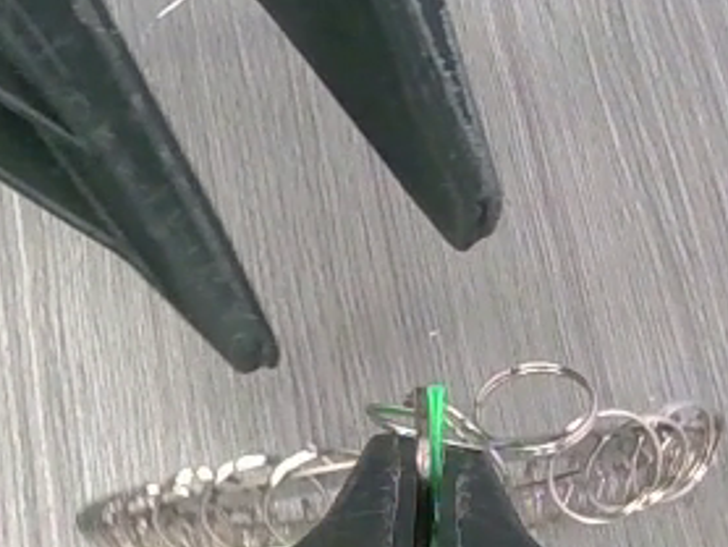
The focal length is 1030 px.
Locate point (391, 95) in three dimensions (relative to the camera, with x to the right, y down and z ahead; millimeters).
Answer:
(5, -28, 164)

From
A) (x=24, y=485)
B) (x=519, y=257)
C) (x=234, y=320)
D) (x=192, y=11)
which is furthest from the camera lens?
(x=192, y=11)

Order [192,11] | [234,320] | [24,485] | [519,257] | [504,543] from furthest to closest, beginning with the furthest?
1. [192,11]
2. [519,257]
3. [24,485]
4. [234,320]
5. [504,543]

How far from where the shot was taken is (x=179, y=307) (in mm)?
153

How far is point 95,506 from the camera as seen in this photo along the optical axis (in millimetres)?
352

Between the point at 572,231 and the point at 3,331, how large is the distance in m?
0.21

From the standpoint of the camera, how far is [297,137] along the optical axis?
404 millimetres

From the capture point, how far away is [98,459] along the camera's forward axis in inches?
14.44

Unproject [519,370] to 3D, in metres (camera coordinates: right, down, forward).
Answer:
(0.058, 0.036, 0.376)

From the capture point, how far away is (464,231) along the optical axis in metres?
0.17

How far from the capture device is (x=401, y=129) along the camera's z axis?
166mm

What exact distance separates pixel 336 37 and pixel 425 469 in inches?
3.04

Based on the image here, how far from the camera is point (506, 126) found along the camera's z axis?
406 millimetres

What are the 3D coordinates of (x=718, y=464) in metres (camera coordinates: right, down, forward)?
(0.131, 0.071, 0.367)

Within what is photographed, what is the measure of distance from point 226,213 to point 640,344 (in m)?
0.16

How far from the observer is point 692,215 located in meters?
0.40

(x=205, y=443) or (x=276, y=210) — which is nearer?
(x=205, y=443)

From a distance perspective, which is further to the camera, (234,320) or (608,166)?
(608,166)

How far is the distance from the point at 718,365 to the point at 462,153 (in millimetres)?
254

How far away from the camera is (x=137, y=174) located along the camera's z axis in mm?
141

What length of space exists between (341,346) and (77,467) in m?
0.10

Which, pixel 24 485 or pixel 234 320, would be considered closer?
pixel 234 320

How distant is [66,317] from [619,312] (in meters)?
0.20
